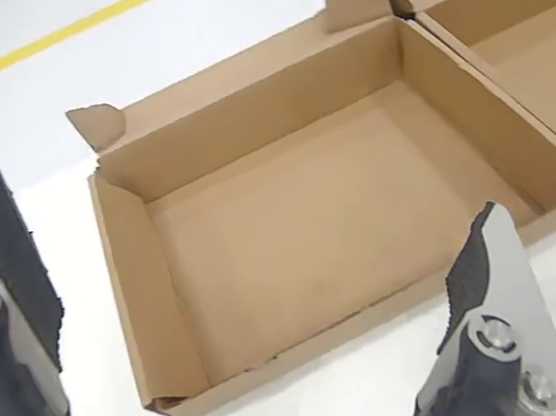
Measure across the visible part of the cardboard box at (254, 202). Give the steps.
Real size ≈ 32.3 cm
Opposite edges: (111, 276), (491, 82)
Apparent size = √((491 − 111)² + (276 − 82)²) = 427 px
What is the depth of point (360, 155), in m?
0.422
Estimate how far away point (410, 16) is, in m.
0.429
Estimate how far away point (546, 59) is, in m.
0.428
